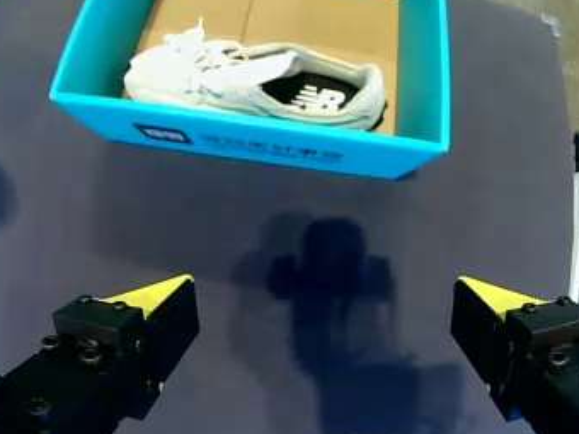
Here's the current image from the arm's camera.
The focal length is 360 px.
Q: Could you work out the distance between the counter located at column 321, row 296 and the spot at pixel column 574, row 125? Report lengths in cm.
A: 166.9 cm
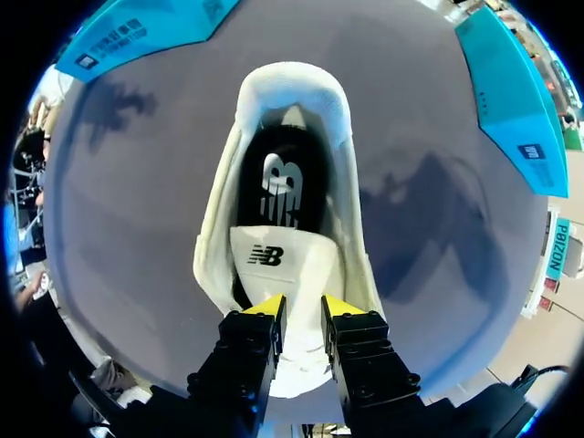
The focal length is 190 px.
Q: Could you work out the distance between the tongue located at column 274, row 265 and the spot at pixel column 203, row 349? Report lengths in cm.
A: 21.3 cm
